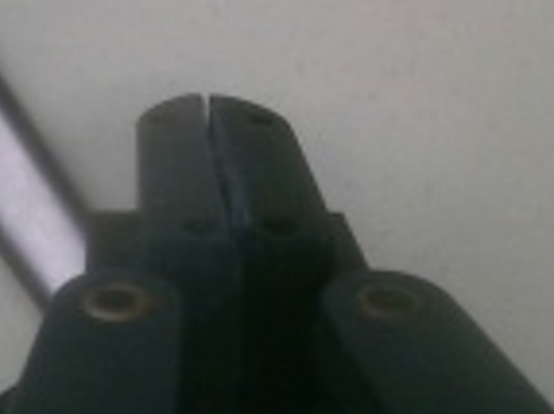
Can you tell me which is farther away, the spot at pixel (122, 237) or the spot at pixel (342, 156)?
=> the spot at pixel (342, 156)
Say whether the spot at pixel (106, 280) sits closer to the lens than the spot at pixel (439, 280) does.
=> yes
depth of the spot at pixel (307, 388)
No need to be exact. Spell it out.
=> eight centimetres
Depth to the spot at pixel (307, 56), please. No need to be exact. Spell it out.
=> twelve centimetres
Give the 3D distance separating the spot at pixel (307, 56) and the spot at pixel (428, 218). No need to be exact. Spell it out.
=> three centimetres
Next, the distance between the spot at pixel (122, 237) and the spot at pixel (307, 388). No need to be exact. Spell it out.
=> two centimetres
